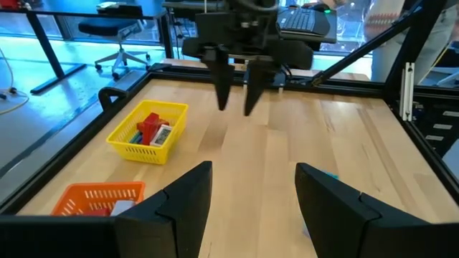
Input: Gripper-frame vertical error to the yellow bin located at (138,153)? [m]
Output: 0.131 metres down
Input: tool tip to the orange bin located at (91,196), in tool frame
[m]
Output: 0.226 metres left; 0.159 metres down; 0.200 metres forward
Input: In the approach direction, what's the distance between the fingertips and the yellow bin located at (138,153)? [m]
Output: Approximately 0.297 metres
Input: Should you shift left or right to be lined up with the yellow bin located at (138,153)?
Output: Left
